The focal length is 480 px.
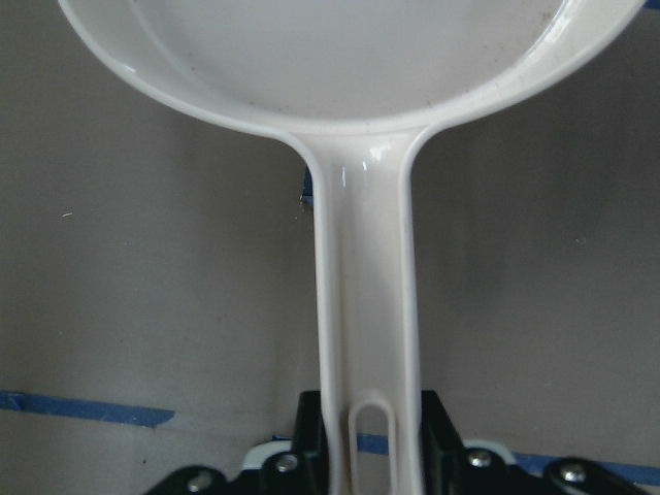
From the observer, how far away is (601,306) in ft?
0.781

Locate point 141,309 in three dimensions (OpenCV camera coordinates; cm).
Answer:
(-9.7, 3.2, 24.3)

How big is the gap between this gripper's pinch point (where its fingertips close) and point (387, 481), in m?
0.100

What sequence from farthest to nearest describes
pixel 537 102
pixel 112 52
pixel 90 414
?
pixel 90 414
pixel 537 102
pixel 112 52

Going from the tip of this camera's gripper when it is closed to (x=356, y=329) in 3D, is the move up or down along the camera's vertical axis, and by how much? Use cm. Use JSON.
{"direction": "up", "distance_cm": 3.2}

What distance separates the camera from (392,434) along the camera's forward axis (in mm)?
145

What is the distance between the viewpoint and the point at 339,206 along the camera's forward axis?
0.490 feet

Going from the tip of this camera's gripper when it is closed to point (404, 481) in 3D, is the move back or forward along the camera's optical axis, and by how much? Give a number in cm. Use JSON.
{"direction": "back", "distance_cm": 2.0}

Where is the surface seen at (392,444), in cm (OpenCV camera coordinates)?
(1.8, 5.9, 14.4)

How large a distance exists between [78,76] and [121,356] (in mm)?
140

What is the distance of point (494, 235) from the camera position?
235mm

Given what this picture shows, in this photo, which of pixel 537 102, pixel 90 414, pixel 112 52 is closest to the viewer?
pixel 112 52

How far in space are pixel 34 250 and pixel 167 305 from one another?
0.073m

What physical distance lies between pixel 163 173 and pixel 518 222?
17.6 cm

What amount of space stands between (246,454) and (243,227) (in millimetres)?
118

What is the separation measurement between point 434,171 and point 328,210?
0.341 feet

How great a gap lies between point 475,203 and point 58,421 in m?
0.242

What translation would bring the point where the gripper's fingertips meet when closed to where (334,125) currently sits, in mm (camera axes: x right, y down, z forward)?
(-11, -98, 0)

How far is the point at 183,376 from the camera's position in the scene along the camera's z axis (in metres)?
0.246

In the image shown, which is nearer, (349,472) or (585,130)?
(349,472)

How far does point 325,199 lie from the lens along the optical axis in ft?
0.478

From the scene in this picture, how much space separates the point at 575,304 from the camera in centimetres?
23.8

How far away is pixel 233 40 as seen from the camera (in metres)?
0.187

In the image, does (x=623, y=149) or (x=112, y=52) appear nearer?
(x=112, y=52)

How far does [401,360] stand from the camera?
5.73 inches

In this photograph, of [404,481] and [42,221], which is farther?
[42,221]

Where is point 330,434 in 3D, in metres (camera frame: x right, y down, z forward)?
(0.000, 0.054, 0.139)
